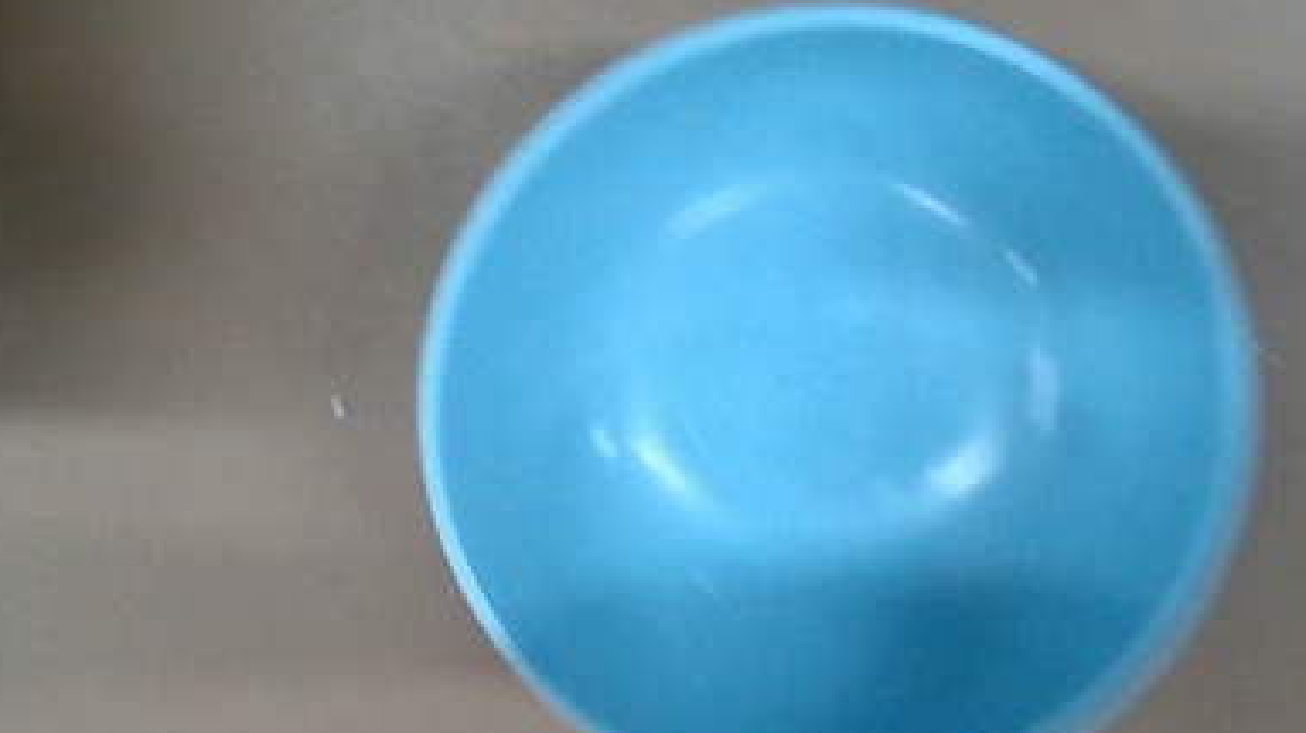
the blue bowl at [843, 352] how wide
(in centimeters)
roughly 14.2 centimeters
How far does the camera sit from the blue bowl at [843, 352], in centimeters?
roughly 25.9 centimeters
